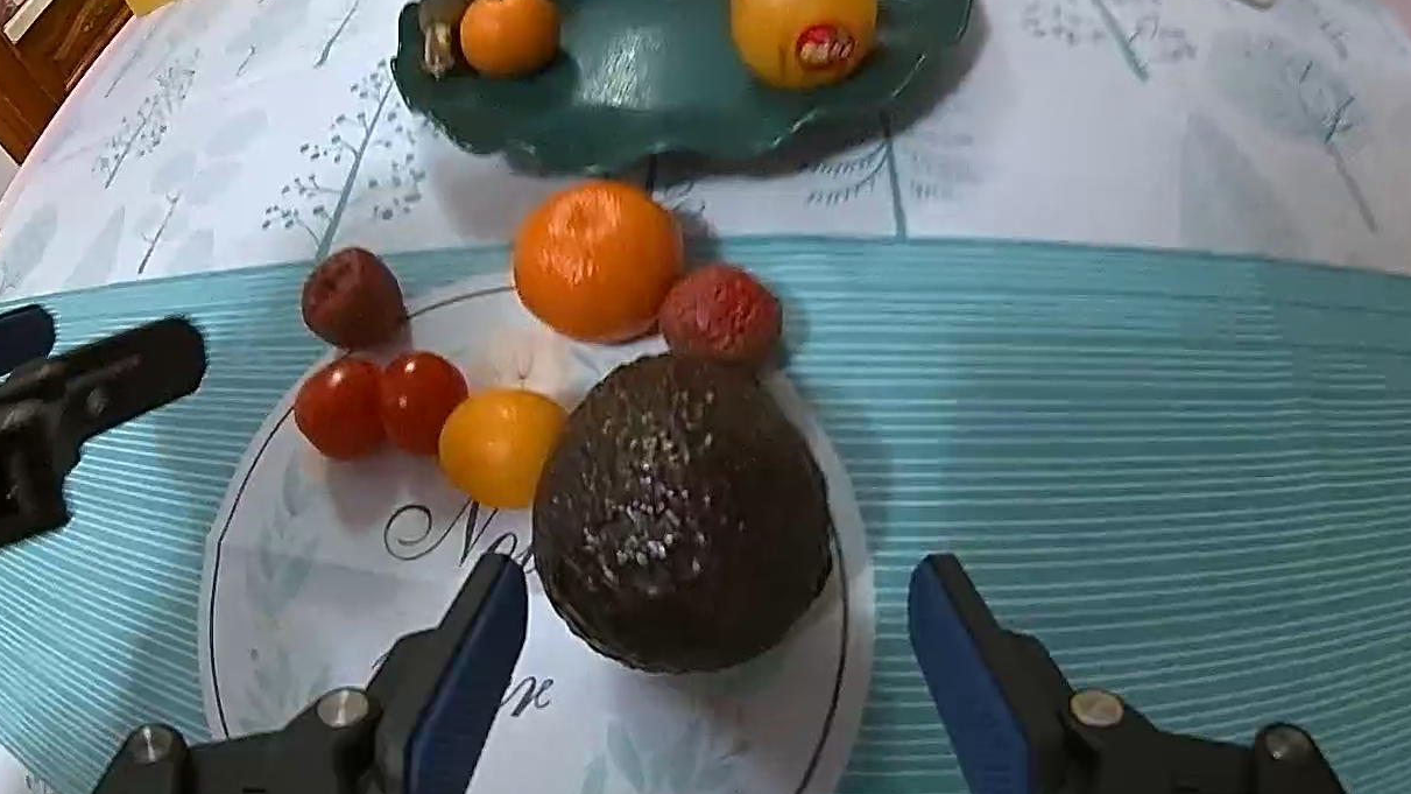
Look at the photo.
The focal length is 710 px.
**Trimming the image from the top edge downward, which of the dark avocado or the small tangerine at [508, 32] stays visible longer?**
The dark avocado.

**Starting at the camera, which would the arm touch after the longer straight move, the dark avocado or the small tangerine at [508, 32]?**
The small tangerine.

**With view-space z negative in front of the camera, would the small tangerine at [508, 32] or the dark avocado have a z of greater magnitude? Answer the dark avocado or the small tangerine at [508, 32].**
The small tangerine.

